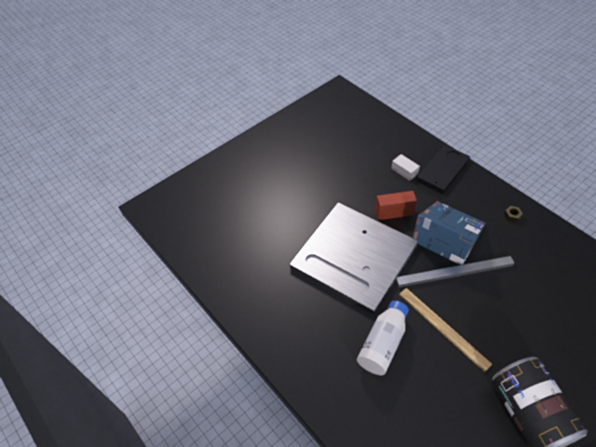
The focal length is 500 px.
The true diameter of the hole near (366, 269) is 0.013 m.
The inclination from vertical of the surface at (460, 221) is 55 deg.
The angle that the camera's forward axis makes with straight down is 37 deg.
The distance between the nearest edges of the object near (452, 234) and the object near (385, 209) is 0.023 m.
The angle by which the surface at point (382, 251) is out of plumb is 90 deg.
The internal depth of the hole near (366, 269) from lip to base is 0.003 m.
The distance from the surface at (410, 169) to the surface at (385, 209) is 0.120 m.
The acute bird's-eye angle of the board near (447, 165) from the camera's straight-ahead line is 40 deg.
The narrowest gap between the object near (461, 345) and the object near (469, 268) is 0.007 m.
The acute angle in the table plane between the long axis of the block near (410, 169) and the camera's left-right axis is 46 deg.
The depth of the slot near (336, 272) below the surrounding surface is 0.006 m.
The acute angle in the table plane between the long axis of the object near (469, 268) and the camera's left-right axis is 11 deg.
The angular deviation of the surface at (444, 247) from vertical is 0 deg.
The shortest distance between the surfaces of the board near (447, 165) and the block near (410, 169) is 0.007 m.
